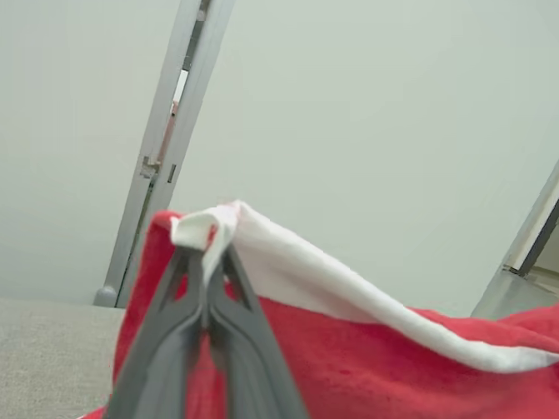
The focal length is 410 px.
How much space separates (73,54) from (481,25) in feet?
2.606

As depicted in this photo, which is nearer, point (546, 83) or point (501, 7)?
point (501, 7)

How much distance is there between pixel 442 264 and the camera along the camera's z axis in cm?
112.5

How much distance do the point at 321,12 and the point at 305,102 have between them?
0.150 metres

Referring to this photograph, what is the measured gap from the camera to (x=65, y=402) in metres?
0.279

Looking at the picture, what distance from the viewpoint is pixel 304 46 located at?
75.2 centimetres

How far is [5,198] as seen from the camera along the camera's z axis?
1.911 ft

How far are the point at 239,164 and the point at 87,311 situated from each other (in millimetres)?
425

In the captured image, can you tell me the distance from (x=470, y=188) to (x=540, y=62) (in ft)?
1.003

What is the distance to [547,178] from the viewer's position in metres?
1.166

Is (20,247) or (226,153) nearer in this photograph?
(20,247)

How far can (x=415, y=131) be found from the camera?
93.3 centimetres

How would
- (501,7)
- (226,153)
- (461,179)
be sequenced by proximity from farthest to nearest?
1. (461,179)
2. (501,7)
3. (226,153)

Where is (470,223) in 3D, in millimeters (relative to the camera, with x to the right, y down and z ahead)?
(459, 37, 1116)

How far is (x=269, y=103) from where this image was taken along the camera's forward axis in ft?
2.483

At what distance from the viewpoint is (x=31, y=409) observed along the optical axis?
0.259 meters

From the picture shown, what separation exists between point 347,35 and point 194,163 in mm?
359

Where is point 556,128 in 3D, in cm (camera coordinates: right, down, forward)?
(66.0, -19.4, 113.8)

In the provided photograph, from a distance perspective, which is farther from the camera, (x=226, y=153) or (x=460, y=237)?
(x=460, y=237)

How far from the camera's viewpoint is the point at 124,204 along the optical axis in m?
0.683

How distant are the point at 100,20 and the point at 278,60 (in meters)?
0.308

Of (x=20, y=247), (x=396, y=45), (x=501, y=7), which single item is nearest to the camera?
(x=20, y=247)

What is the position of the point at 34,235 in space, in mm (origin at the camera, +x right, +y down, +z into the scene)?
(-413, 42, 623)
